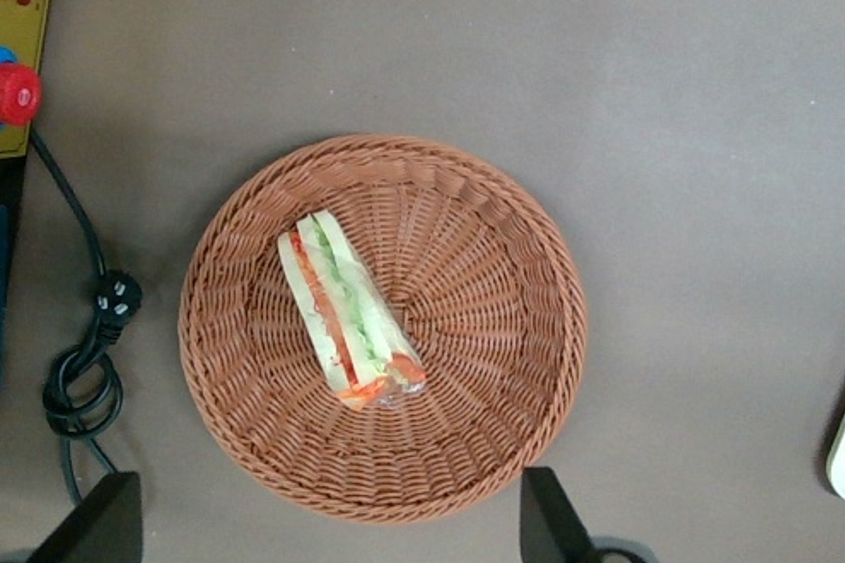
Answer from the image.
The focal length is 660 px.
(1) If I'm looking through this camera, how far away is the basket at x=507, y=224?
Solution: It's 489 millimetres away.
(2) Looking at the basket at x=507, y=224, how wide is it?
Solution: Somewhere near 292 millimetres.
(3) Calculate the distance from the sandwich at x=349, y=330 to the basket at x=507, y=224.
Solution: approx 143 millimetres
